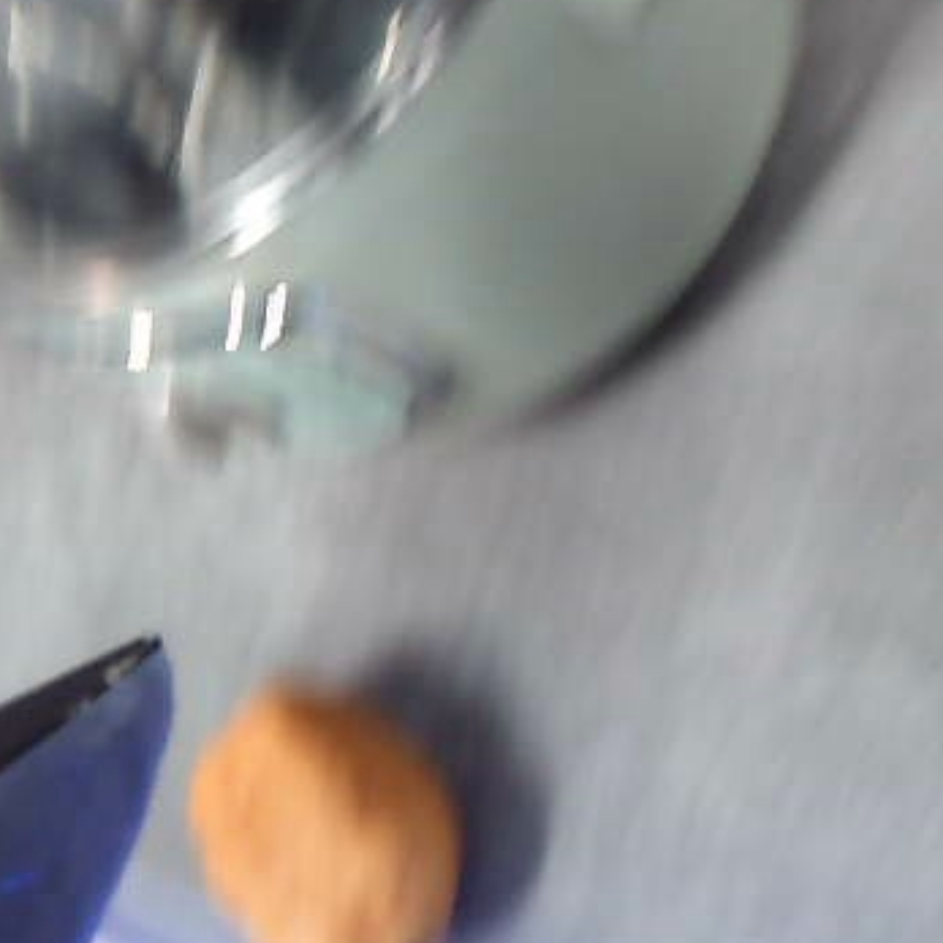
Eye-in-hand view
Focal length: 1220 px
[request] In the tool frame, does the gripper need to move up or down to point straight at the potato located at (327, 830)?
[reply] down
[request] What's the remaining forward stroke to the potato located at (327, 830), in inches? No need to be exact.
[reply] 6 in
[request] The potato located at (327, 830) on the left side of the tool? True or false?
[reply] true
